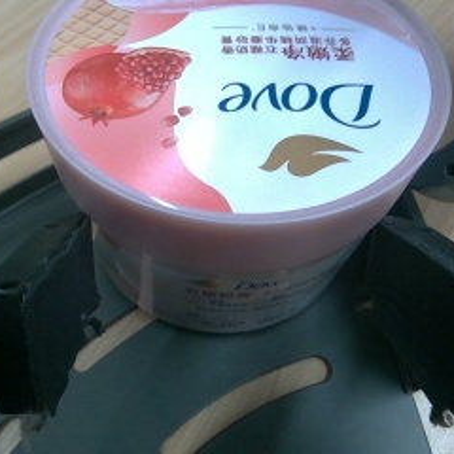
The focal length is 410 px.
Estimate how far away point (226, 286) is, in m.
0.082
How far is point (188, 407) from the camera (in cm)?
12.3
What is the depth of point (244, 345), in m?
0.132
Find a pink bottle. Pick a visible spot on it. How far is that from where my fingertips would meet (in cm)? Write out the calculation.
Where the fingertips would meet: at (228, 254), depth ≈ 11.4 cm
Pink bottle: at (241, 127), depth ≈ 7.4 cm
Ahead = object depth − fingertip depth = 7.4 − 11.4 = -4.0 cm
Right of the fingertips ≈ -0.1 cm
Down from the fingertips ≈ -2.5 cm
Distance = √(ahead² + right² + down²) = √((-4.0)² + (-0.1)² + (-2.5)²) = 4.7 cm
